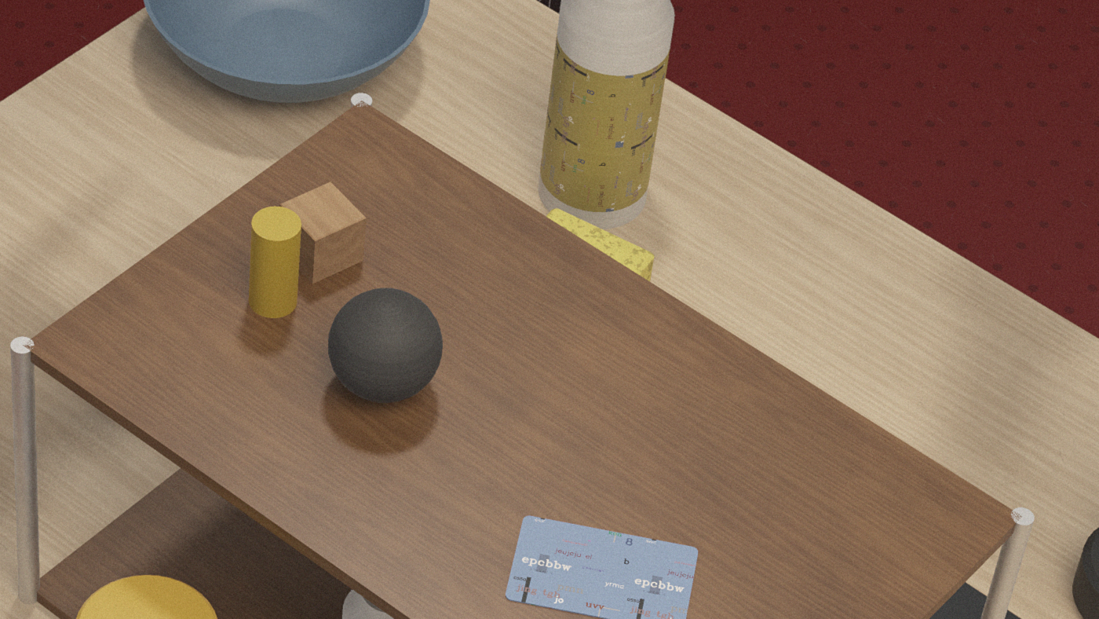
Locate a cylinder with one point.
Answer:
(274, 261)

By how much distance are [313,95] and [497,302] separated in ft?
1.245

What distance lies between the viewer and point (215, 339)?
1.674 meters

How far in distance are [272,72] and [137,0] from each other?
1.377 meters

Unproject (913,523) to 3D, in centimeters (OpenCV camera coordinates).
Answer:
(17.8, 10.5, 163.1)

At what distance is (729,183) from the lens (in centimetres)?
208.0

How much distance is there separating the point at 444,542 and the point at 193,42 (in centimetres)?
61.2

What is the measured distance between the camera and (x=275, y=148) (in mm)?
2064

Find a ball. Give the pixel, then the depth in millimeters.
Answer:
(385, 345), 1614 millimeters

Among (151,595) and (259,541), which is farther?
(259,541)

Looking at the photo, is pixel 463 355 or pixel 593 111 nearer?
pixel 463 355

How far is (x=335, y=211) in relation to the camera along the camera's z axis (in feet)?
5.582

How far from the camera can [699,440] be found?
165.7 centimetres

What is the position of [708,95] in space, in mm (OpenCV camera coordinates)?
(164, -220, 3428)

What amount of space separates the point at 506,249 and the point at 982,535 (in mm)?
295

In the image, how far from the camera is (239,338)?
5.500ft

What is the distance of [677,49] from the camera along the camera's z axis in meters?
3.475

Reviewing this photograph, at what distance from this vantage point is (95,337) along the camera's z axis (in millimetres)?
1668

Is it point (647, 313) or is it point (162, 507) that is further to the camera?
point (162, 507)
